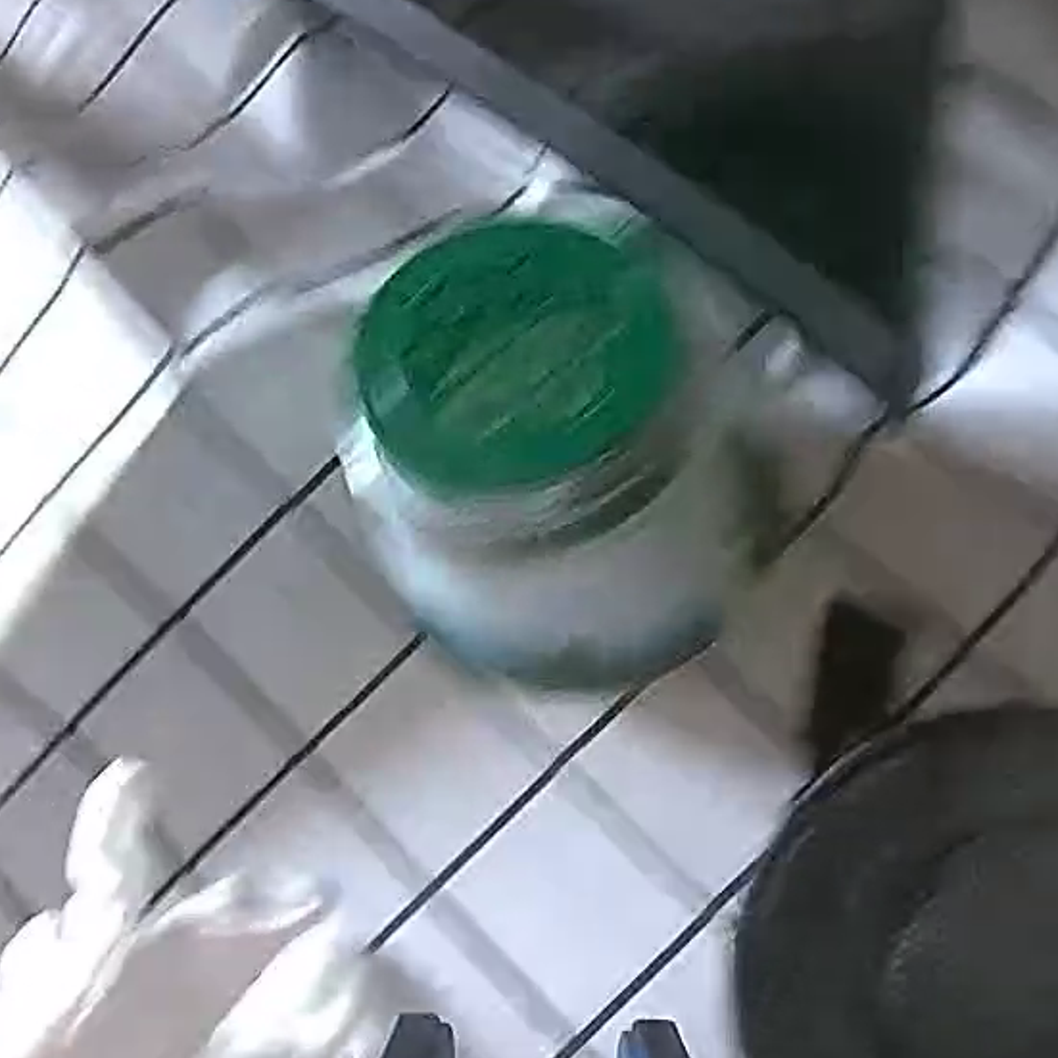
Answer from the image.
(1) Find the true width of the green-lidded jar. Reply in plain English.
Solution: The green-lidded jar: about 70 mm.
(2) Please report the distance between the lens and the green-lidded jar. Reply in plain English.
Solution: Maybe 245 mm.
